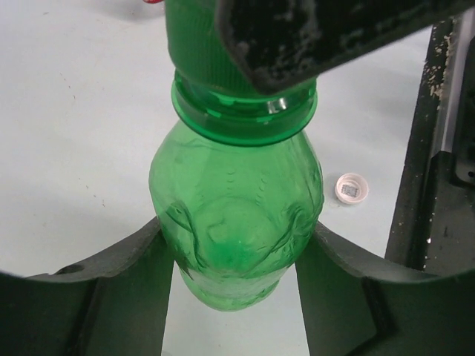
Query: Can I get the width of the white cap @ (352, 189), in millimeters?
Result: 32 mm
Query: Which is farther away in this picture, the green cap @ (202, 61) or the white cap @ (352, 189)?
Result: the white cap
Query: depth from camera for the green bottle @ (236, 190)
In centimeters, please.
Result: 8.4 cm
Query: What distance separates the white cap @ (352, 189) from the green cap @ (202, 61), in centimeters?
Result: 26.6 cm
